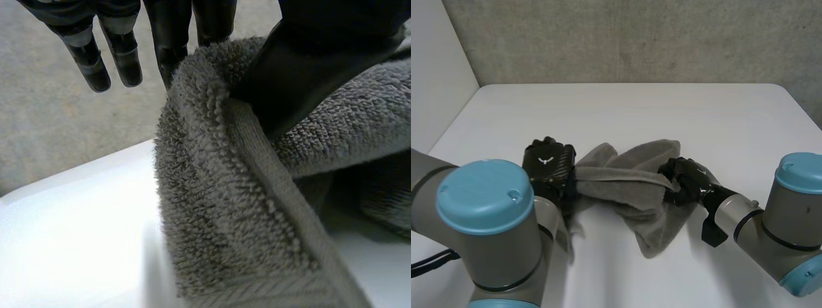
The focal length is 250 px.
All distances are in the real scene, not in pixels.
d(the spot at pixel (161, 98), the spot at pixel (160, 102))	1.2 cm.
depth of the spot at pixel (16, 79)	61.0 cm.
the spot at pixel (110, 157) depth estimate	67.9 cm.
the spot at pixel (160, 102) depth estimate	71.1 cm.
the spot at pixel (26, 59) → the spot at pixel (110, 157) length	30.5 cm.
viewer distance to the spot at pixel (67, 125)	66.8 cm.
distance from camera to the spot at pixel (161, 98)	70.9 cm.
